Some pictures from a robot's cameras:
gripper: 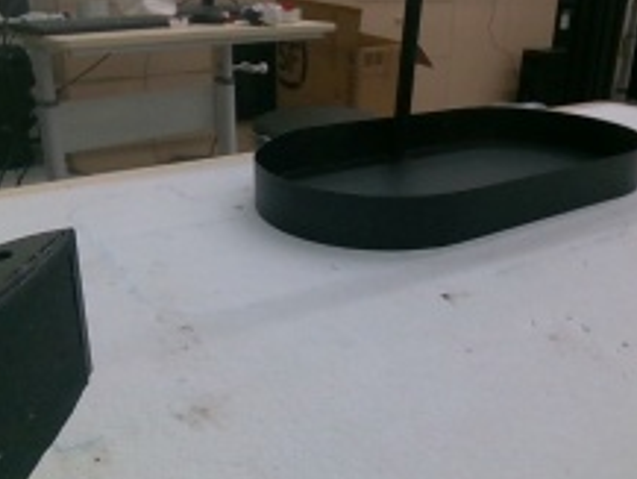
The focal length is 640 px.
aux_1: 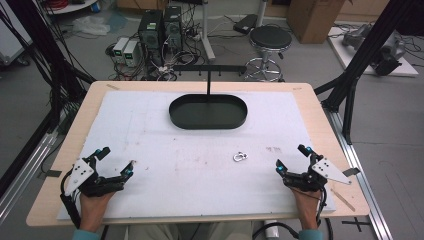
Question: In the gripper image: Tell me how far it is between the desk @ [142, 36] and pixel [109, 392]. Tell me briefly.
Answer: roughly 1343 mm

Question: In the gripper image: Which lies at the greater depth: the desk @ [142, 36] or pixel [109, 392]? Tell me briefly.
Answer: I'd go with the desk @ [142, 36].

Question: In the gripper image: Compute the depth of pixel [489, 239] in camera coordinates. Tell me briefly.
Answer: 378 mm.

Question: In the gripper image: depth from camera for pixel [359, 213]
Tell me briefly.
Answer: Roughly 344 mm.

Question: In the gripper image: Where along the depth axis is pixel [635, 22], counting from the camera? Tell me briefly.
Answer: I'd say 2701 mm.

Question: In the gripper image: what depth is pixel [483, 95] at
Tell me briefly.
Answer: Roughly 3071 mm.

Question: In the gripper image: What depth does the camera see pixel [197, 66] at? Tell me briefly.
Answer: 2122 mm or so.

